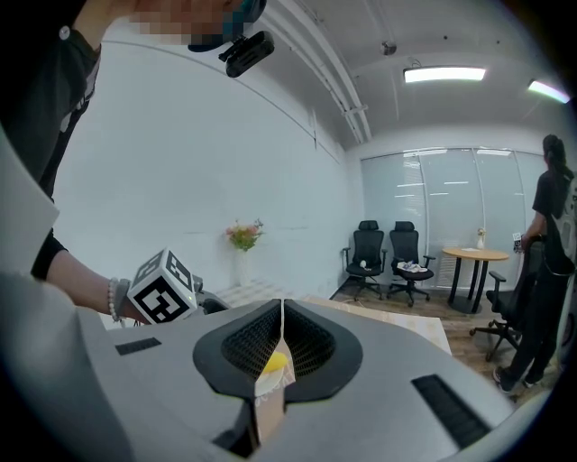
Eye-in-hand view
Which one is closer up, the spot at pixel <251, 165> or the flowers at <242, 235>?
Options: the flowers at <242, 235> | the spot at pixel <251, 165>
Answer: the flowers at <242, 235>
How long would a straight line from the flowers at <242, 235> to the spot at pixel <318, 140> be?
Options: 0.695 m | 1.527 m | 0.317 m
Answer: 1.527 m
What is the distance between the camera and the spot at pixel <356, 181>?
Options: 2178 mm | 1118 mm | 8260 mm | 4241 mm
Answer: 2178 mm
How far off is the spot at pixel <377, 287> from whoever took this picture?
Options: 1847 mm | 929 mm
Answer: 1847 mm
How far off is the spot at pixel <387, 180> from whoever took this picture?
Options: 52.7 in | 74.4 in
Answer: 74.4 in
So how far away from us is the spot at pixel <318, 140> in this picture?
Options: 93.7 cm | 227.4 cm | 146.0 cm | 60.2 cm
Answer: 146.0 cm
